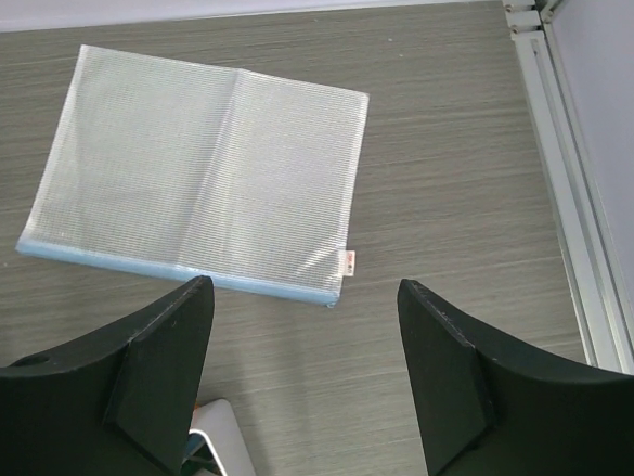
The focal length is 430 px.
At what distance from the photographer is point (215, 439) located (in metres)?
0.296

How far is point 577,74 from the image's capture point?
530 mm

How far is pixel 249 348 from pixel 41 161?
29.3 centimetres

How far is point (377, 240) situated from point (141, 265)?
242mm

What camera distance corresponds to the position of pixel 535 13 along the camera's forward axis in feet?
1.766

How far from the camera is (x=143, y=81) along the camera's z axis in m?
0.462

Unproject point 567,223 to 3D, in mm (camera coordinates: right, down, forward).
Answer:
(279, -16, 472)

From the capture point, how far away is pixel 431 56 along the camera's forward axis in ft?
1.620

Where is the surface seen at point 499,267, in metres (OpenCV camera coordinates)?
(0.193, 0.031, 0.450)

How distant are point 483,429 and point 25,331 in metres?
0.457

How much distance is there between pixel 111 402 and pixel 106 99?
0.462 meters

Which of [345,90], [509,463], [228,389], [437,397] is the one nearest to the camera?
[509,463]

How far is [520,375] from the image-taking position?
0.213 feet

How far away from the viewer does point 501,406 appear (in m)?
0.071

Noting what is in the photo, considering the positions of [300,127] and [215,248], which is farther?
[300,127]

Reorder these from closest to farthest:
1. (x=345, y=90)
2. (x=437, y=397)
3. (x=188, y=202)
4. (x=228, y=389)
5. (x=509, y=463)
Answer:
(x=509, y=463) < (x=437, y=397) < (x=228, y=389) < (x=188, y=202) < (x=345, y=90)

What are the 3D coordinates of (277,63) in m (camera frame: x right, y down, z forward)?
(-0.044, -0.198, 0.478)

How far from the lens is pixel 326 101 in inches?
18.59

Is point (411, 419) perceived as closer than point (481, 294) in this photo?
Yes

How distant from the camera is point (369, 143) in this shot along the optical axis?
46.7 centimetres

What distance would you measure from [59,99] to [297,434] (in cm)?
42.9

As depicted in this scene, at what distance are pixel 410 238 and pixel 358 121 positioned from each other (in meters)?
0.140
